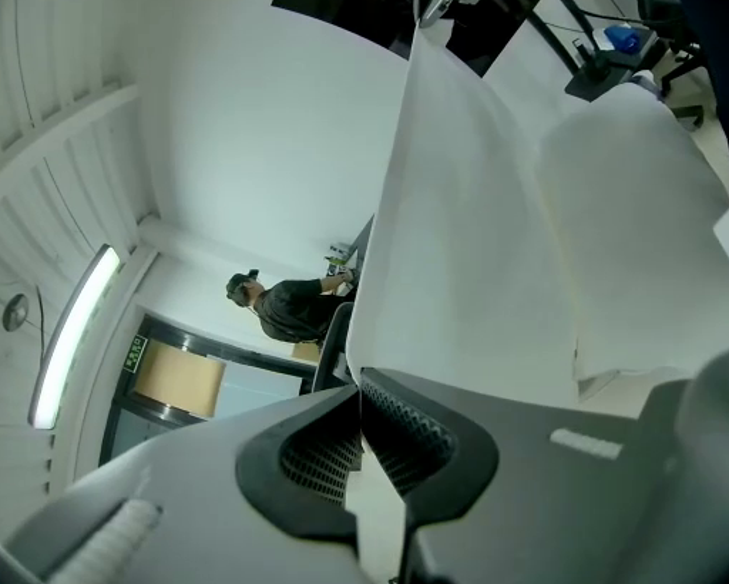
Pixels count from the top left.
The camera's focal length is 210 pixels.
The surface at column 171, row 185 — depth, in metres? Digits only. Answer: 1.278
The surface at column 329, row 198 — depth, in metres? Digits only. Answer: 1.408
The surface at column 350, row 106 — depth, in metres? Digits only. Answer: 0.883
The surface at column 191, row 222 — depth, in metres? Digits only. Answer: 1.634
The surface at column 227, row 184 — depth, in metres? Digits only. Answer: 1.307
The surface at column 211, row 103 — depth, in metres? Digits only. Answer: 0.804
